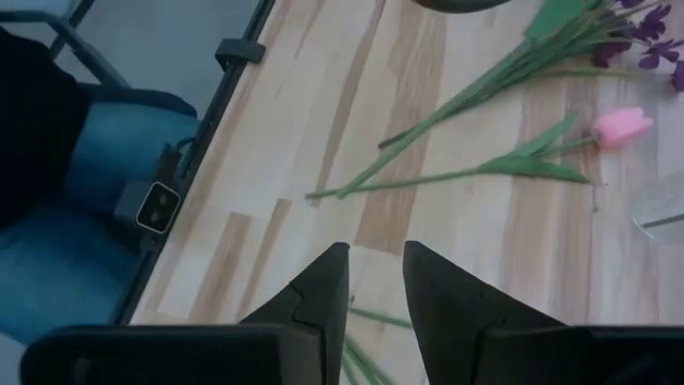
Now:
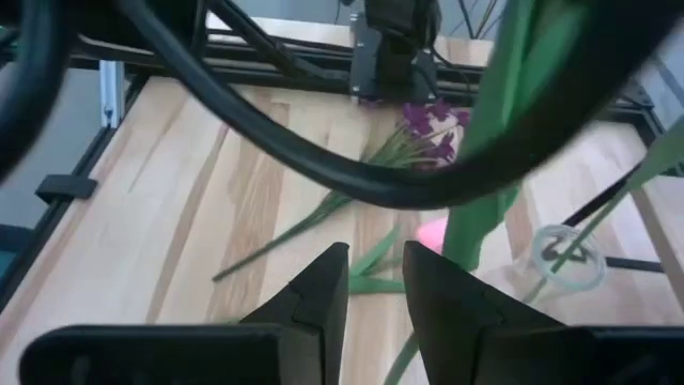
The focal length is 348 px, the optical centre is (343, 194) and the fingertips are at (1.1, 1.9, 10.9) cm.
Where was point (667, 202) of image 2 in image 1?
out of view
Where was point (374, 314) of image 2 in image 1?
[538, 201]
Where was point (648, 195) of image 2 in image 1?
out of view
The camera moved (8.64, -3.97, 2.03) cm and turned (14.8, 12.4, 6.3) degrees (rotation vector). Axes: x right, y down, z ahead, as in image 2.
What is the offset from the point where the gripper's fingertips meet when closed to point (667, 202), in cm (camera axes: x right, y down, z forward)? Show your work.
Match in image 1: out of view, so can't triangulate
Depth ≈ 24.5 cm
Right of the camera ≈ 23.2 cm
Down from the camera ≈ 0.6 cm
Offset = (right, down, depth) - fingertips = (23.2, 0.6, 24.5) - (1.1, 1.9, 10.9) = (22.1, -1.3, 13.6) cm
Between the fingers? no
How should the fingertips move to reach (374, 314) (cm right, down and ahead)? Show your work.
Match in image 1: (538, 201)
Lens distortion: small
With the camera's turn undone = (538, 201) rotated by (-14.8, -12.4, -6.3) degrees = (457, 272)
Parallax in x = 457 - 374 = 83 px
Pixels from centre = 457 - 343 = 114 px
Depth = (focal length × move right - pixels from centre × move ahead) / parallax = (348 × 8.64 - 114 × 2.03) / 83 = (3006.72 - 231.42) / 83 = 2775.3 / 83 = 33.4 cm
Right of the camera ≈ 3.1 cm
Down from the camera ≈ 11.7 cm
Offset = (right, down, depth) - fingertips = (3.1, 11.7, 33.4) - (1.1, 1.9, 10.9) = (2.0, 9.8, 22.5) cm
Between the fingers? no
